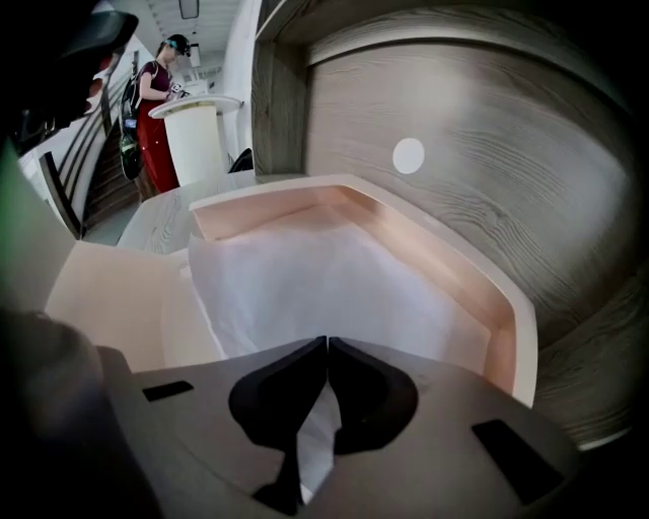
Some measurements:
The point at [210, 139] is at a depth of 613 mm.
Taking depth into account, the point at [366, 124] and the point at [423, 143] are 105 mm apart.
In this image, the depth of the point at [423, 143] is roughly 148 mm.
